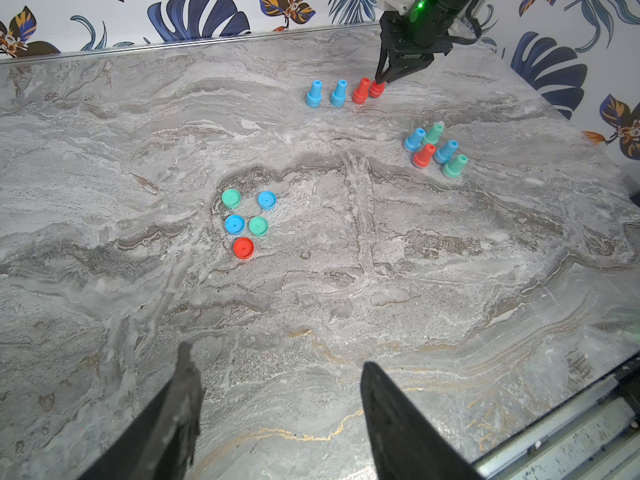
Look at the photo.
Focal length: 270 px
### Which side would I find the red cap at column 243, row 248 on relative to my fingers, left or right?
left

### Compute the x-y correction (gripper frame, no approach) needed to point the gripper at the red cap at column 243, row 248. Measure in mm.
left by 48mm and down by 92mm

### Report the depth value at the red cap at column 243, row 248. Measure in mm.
347mm

